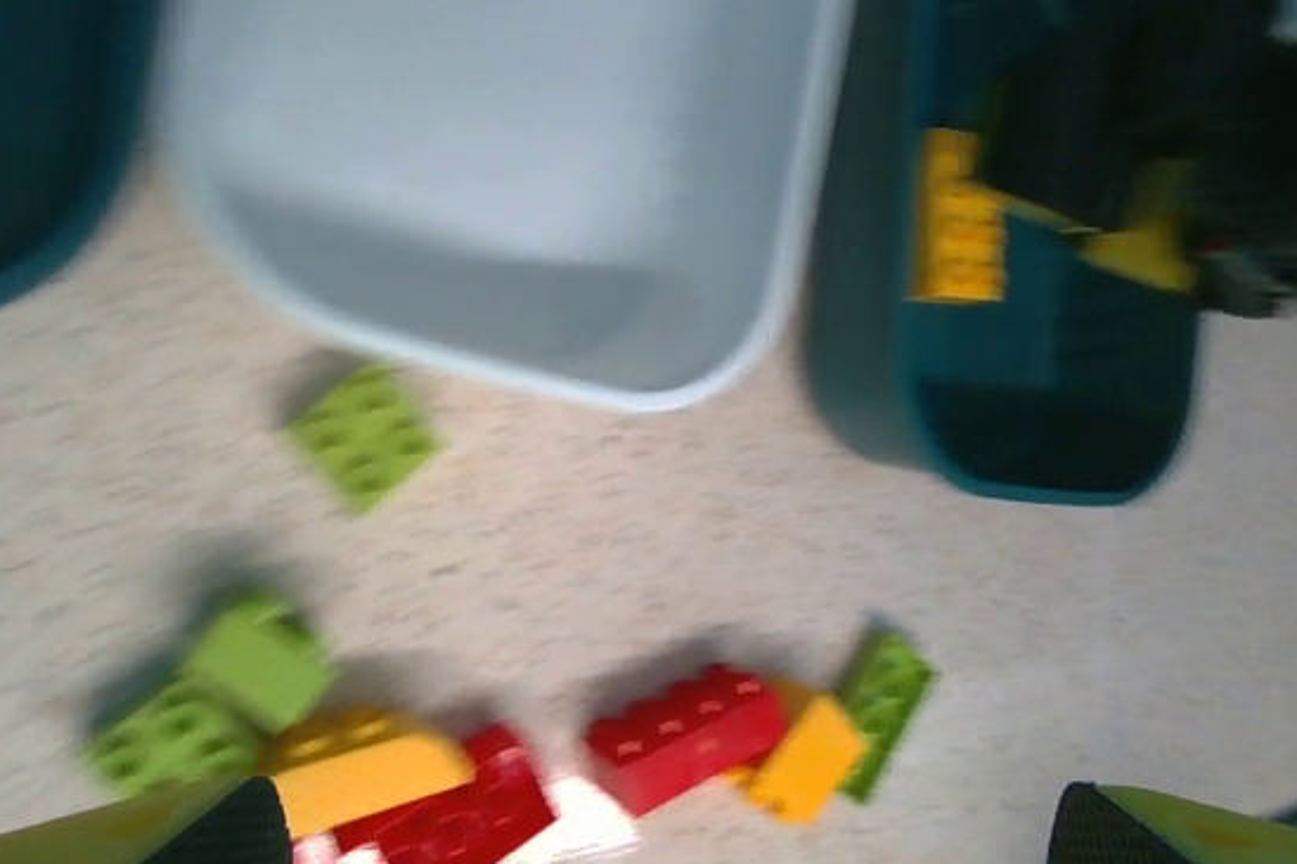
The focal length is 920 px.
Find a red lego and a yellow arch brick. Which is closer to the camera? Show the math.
Red lego: at (720, 718), depth ≈ 30.4 cm
Yellow arch brick: at (358, 763), depth ≈ 24.7 cm
Comparison: 24.7 < 30.4
Closer to the camera: yellow arch brick
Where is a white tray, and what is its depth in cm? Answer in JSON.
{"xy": [500, 150], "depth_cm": 28.6}
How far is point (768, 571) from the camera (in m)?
0.348
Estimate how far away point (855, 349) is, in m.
0.308
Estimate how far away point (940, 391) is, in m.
0.382
